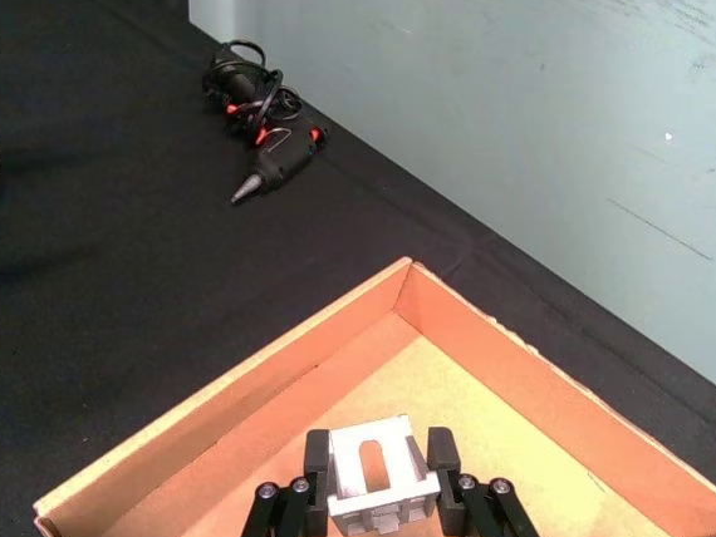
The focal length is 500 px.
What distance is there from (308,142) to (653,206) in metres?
0.411

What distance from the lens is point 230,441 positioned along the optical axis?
0.215 m

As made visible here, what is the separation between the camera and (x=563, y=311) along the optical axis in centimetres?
33.9

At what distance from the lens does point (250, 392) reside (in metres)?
0.212

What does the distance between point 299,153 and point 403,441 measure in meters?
0.260

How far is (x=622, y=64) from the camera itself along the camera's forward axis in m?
0.527

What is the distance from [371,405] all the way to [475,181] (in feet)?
1.704

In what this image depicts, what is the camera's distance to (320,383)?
0.249 metres

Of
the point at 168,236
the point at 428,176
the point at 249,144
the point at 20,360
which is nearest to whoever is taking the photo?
the point at 20,360

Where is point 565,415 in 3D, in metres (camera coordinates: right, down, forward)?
(0.104, 0.074, 0.249)

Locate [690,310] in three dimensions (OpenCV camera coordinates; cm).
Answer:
(38.2, 4.9, 57.6)

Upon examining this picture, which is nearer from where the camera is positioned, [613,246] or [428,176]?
[613,246]

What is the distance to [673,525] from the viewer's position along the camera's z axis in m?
0.235

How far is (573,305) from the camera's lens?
1.133ft

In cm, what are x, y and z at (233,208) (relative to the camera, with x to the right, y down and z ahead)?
(-8.4, -4.0, 33.1)

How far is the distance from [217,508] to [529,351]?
161mm

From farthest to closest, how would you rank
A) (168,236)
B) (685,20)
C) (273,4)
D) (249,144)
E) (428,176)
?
1. (273,4)
2. (428,176)
3. (685,20)
4. (249,144)
5. (168,236)

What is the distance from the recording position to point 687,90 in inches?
19.64

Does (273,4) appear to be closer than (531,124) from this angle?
No

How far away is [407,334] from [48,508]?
0.191m

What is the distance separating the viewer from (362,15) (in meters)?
0.720

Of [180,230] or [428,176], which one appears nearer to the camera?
[180,230]

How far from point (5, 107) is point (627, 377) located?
18.15 inches
